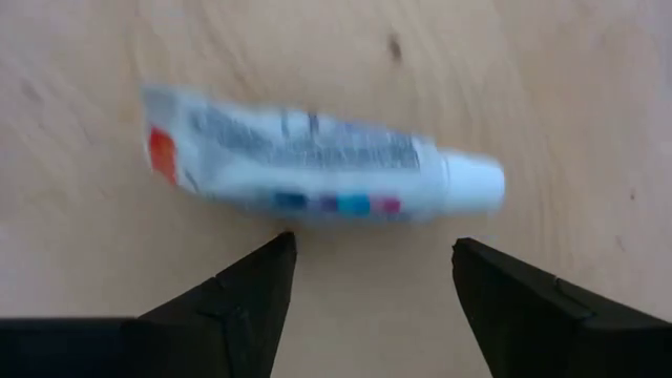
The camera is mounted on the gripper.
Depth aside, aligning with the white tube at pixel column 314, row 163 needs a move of 2 cm left and 3 cm up.
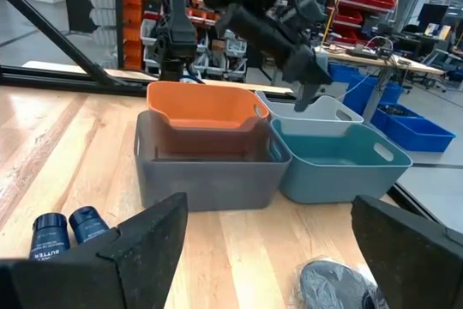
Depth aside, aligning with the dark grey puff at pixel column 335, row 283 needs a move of 9 cm right and 17 cm down.
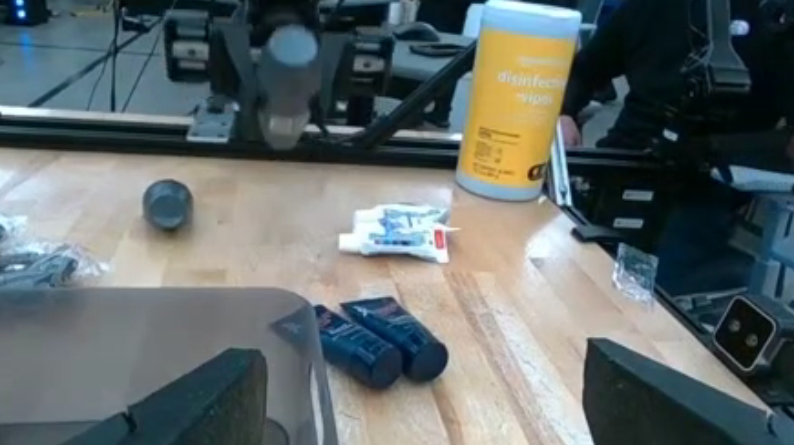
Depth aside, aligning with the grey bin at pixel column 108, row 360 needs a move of 15 cm left and 10 cm down.
